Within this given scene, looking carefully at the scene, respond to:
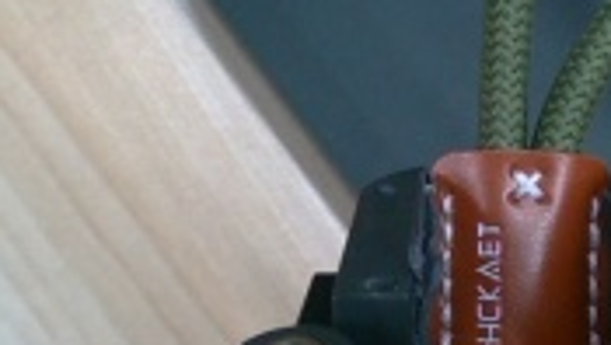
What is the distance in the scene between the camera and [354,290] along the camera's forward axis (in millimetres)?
76

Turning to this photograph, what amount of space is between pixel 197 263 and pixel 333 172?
0.05 m

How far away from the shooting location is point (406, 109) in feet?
0.76

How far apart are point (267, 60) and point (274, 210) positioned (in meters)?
0.05

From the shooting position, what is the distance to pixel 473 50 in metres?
0.23

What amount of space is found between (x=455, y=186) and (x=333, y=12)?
0.522ft

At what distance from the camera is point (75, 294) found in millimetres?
230

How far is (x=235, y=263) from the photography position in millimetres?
227

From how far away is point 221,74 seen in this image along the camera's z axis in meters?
0.24

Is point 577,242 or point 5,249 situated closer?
point 577,242

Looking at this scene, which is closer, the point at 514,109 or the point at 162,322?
the point at 514,109

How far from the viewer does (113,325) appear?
8.92 inches

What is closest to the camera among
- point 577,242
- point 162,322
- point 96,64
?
point 577,242

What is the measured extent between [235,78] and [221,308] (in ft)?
0.23

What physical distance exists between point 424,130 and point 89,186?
0.10 meters

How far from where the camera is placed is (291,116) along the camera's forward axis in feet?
0.77

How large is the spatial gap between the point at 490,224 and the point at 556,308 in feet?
0.04

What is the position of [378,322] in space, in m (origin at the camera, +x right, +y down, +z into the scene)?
(0.007, 0.015, 0.075)

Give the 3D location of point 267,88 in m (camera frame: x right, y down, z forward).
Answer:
(-0.011, -0.025, 0.239)

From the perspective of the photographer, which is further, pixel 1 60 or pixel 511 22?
pixel 1 60

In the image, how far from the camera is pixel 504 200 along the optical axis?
90 millimetres

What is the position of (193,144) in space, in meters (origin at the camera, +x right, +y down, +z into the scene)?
(-0.032, -0.008, 0.237)

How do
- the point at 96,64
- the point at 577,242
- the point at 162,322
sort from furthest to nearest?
1. the point at 96,64
2. the point at 162,322
3. the point at 577,242
